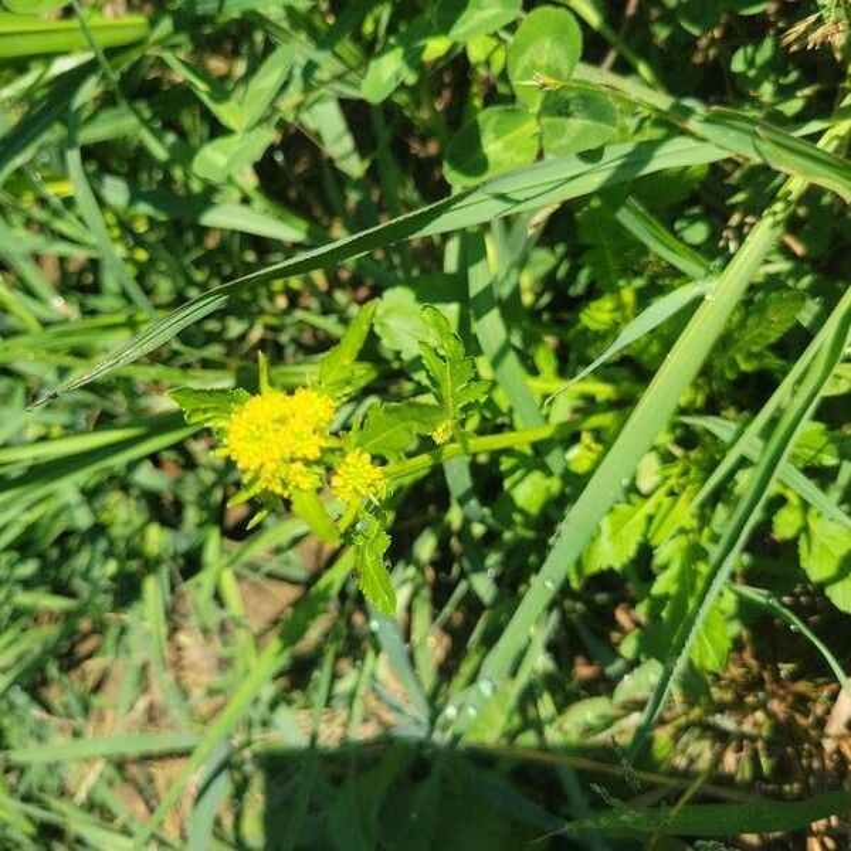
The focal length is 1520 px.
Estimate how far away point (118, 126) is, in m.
0.420
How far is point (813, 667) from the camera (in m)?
0.426
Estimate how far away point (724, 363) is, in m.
0.374
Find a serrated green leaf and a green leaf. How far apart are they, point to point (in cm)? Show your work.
Serrated green leaf: at (450, 369), depth ≈ 32.0 cm
Green leaf: at (420, 224), depth ≈ 33.4 cm
Gap in the image plane ≈ 3.3 cm
Depth gap = 33.4 - 32.0 = 1.4 cm
Straight-line distance = √(gap in the image plane² + depth gap²) = √(3.3² + 1.4²) = 3.6 cm
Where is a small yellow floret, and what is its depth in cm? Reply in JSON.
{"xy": [280, 438], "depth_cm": 31.2}
